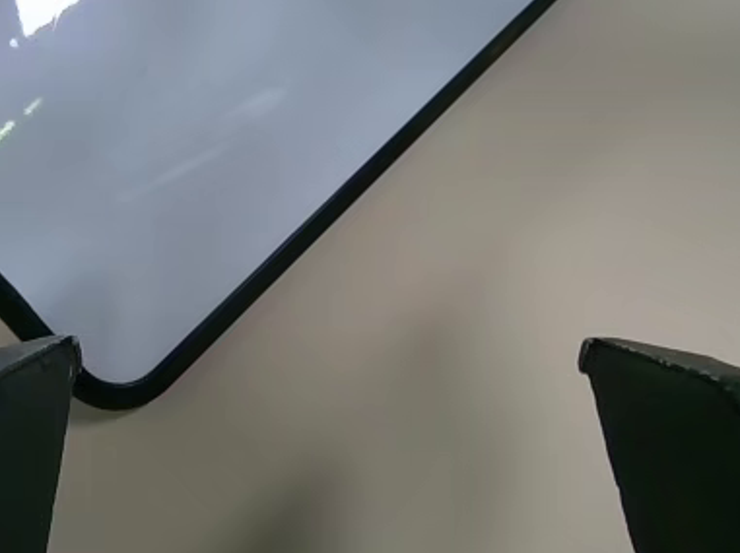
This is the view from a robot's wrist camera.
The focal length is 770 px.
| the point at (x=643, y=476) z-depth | 3.7 inches |
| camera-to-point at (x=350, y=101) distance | 6.6 inches |
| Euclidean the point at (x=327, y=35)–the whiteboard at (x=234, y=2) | 0.9 inches |
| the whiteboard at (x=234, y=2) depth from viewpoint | 6.0 inches |
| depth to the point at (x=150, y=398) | 5.4 inches |
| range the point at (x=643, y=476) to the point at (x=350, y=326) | 3.0 inches |
